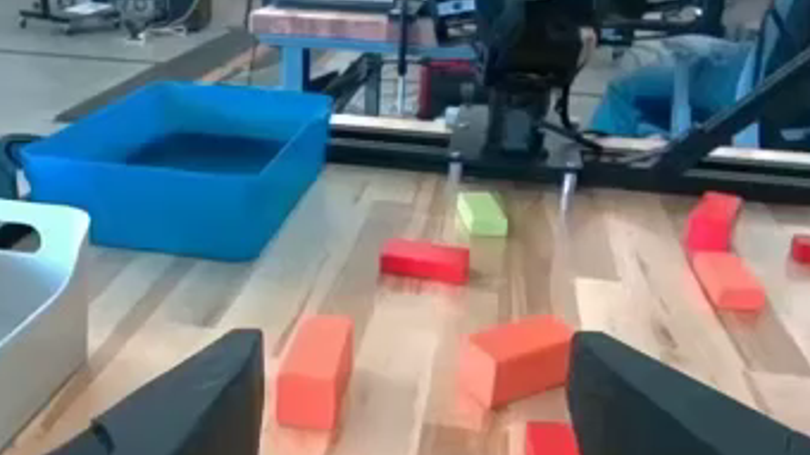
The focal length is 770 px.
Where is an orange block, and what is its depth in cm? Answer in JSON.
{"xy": [515, 351], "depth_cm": 40.3}
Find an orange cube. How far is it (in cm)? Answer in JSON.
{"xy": [732, 289], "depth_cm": 51.8}
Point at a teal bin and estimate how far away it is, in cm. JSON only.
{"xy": [246, 144], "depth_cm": 78.0}
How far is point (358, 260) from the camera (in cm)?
56.8
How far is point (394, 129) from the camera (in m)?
0.820
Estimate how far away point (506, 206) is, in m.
0.677
